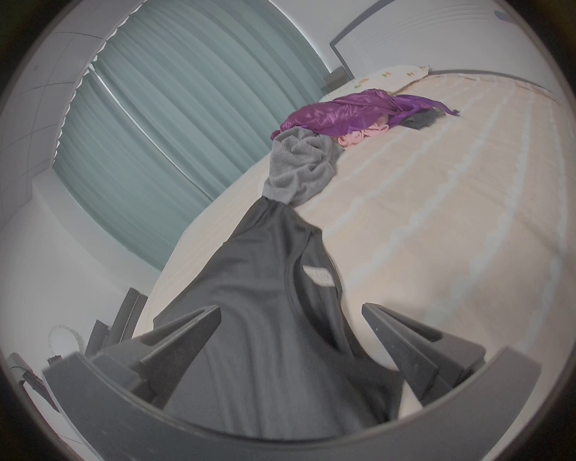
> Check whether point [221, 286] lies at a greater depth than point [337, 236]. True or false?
True
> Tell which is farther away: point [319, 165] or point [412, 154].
point [319, 165]
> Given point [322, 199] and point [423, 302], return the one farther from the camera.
point [322, 199]
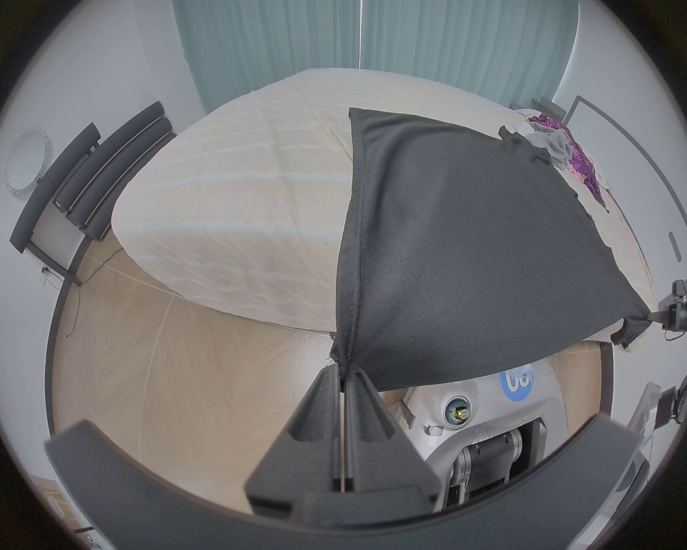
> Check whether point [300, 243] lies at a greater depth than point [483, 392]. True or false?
False
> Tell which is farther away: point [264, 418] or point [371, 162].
point [264, 418]
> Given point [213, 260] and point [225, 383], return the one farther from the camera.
point [225, 383]
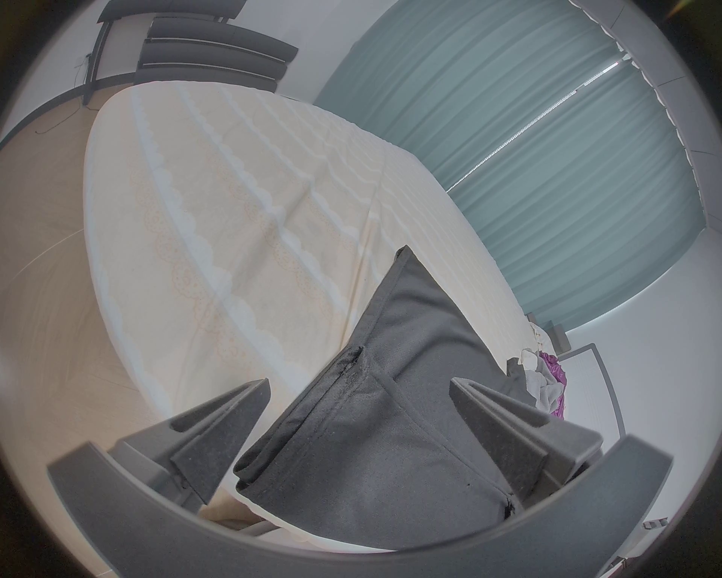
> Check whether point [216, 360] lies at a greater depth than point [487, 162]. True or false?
False
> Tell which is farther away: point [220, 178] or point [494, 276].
point [494, 276]
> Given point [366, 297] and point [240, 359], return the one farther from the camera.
point [366, 297]
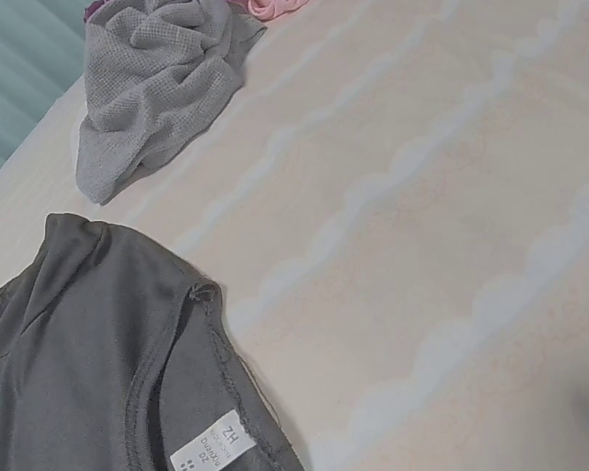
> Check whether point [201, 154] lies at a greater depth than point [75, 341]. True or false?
True
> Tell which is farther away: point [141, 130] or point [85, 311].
point [141, 130]
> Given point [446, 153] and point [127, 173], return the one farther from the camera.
point [127, 173]
